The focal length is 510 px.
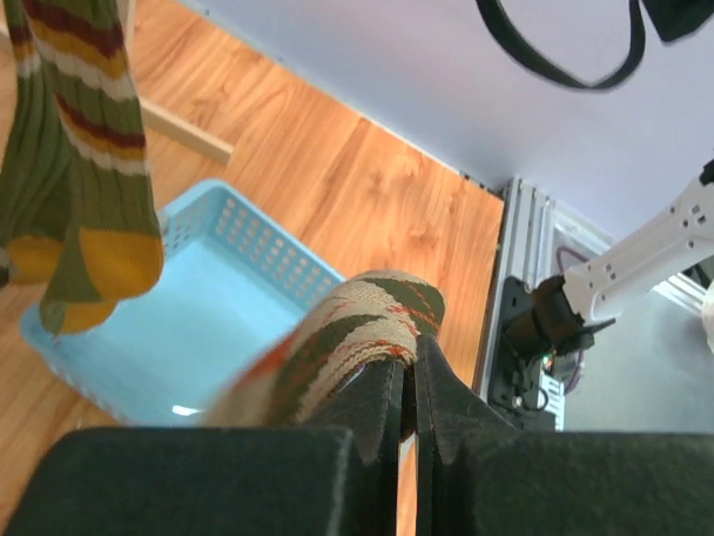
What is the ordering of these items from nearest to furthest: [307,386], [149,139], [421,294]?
1. [307,386]
2. [421,294]
3. [149,139]

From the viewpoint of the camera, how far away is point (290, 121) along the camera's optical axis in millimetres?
691

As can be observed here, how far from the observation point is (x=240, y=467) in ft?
0.110

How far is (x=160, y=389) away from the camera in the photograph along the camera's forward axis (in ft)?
1.531

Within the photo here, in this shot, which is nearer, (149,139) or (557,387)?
(149,139)

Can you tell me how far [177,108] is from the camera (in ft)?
2.051

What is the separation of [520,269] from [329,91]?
41.5 centimetres

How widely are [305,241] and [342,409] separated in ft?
1.732

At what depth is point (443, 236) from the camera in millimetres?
708

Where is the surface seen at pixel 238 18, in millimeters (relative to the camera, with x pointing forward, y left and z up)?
(777, 173, 370)

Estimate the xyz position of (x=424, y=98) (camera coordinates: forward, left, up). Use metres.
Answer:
(0.784, -0.106, 0.264)

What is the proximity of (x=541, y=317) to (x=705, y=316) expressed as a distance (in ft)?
1.632

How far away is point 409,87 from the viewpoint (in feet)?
2.561

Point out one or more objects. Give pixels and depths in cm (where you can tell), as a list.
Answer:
- argyle sock (337, 336): 14.2 cm
- olive sock (85, 152)

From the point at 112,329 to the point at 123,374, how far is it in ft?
0.141

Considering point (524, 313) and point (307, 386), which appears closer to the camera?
point (307, 386)

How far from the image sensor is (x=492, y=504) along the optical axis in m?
0.030

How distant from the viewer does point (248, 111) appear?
0.670 m
